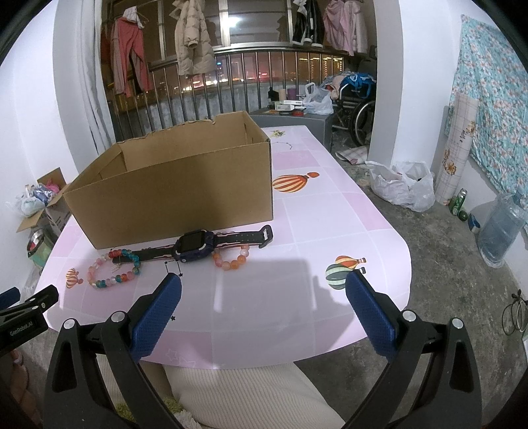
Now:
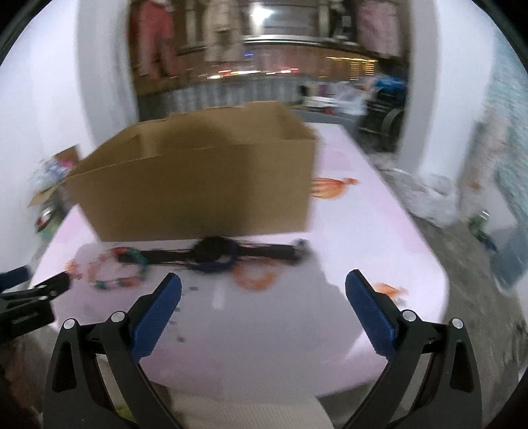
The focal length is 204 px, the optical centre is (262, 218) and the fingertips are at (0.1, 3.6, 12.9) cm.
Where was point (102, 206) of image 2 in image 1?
[97, 216]
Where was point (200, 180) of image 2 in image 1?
[178, 185]
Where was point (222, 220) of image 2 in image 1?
[199, 216]
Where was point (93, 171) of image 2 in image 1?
[86, 186]
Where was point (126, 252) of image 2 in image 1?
[120, 254]
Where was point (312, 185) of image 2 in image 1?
[279, 182]
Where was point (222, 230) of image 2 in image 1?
[200, 225]
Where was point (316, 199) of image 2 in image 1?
[282, 193]
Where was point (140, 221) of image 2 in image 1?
[131, 225]
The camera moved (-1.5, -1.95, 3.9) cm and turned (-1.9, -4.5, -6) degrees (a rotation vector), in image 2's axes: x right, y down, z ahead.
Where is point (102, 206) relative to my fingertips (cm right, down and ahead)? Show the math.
In image 1: (97, 216)
Lens distortion: too large to triangulate
Estimated depth ≈ 17.7 cm
Right of the camera ≈ -18.0 cm
Down from the camera ≈ -1.4 cm
From the fingertips = (right, down, depth) - fingertips = (-18.0, -1.4, 17.7) - (0.1, 3.6, 12.9) = (-18.1, -5.0, 4.8) cm
Between the fingers? no
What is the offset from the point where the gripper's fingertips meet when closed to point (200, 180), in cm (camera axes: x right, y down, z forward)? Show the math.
In image 1: (178, 185)
Lens distortion: too large to triangulate
Estimated depth ≈ 16.8 cm
Right of the camera ≈ -5.4 cm
Down from the camera ≈ -3.4 cm
From the fingertips = (right, down, depth) - fingertips = (-5.4, -3.4, 16.8) - (0.1, 3.6, 12.9) = (-5.5, -7.0, 3.9) cm
Between the fingers? no
